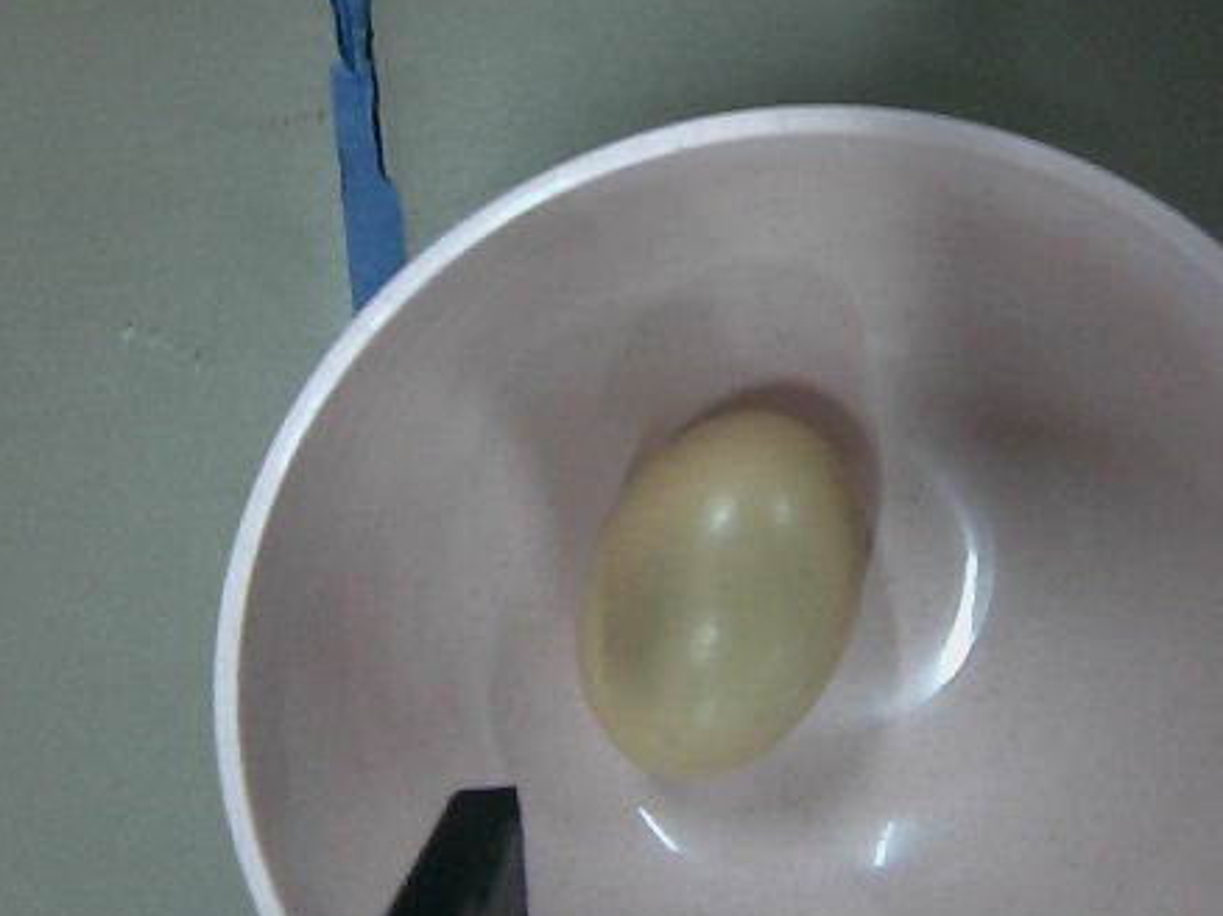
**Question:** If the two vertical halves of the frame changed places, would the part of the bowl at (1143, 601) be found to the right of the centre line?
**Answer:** no

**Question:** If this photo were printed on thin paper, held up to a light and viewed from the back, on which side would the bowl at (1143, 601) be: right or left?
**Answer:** left

